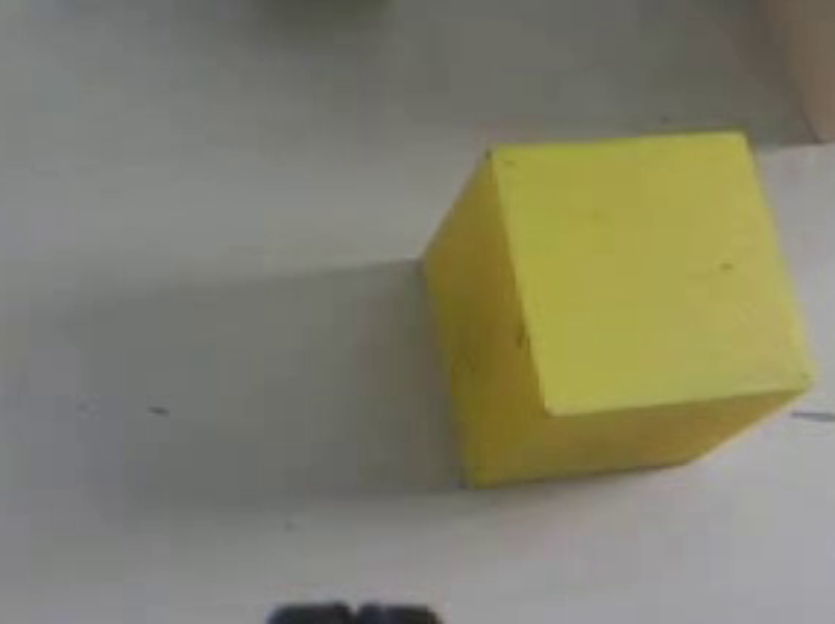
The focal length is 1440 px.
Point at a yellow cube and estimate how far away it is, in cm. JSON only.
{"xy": [607, 279], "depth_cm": 29.4}
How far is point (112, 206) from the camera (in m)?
0.35
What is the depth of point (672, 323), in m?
0.29
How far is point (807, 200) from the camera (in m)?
0.38
